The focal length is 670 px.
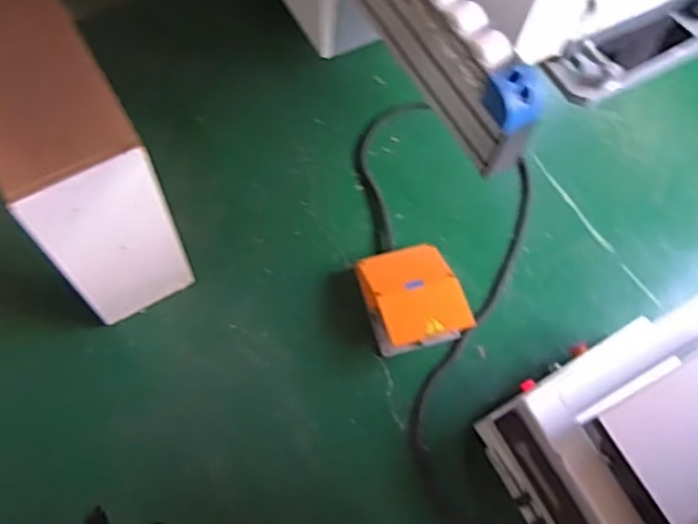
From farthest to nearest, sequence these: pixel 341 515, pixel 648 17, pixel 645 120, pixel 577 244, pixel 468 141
pixel 645 120
pixel 577 244
pixel 341 515
pixel 648 17
pixel 468 141

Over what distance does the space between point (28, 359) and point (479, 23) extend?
1.157 m

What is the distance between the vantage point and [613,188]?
1644mm

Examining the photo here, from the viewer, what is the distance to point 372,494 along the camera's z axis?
4.270ft

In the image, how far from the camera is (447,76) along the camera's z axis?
2.168 feet

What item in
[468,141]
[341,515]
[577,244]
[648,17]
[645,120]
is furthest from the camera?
[645,120]

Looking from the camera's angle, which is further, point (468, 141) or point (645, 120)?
point (645, 120)

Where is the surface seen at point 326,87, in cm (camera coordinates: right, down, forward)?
(-5.8, -43.4, 164.7)

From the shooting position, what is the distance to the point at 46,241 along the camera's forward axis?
102.8cm

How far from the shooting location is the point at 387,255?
1.386 meters

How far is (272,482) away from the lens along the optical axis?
51.03 inches

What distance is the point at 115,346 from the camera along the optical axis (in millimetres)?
1379

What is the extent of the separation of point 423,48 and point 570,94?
0.450 m

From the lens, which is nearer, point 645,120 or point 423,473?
point 423,473

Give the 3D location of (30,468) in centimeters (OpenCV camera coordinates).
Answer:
(-60.5, 39.1, 126.9)

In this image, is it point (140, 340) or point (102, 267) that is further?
point (140, 340)

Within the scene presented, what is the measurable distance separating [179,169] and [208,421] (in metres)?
0.581

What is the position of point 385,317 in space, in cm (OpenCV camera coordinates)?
(7.3, 10.9, 133.6)

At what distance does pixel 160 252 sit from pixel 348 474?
0.557 m

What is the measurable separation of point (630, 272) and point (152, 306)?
103.8cm

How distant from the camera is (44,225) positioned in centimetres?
99.2

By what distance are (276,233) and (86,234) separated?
49.5 centimetres

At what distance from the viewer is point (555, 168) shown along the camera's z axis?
1696 millimetres
